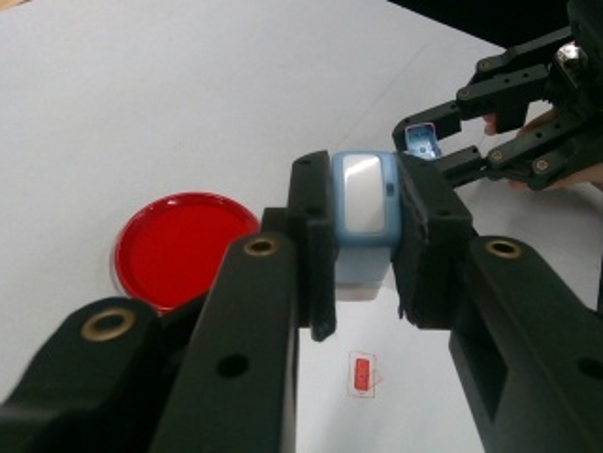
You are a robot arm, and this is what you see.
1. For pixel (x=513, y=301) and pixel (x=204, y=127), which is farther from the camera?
Pixel (x=204, y=127)
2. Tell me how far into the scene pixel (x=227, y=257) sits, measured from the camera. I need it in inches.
Approximately 3.1 inches
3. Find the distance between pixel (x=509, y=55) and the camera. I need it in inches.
Approximately 8.8 inches
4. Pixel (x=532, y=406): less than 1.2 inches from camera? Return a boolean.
False
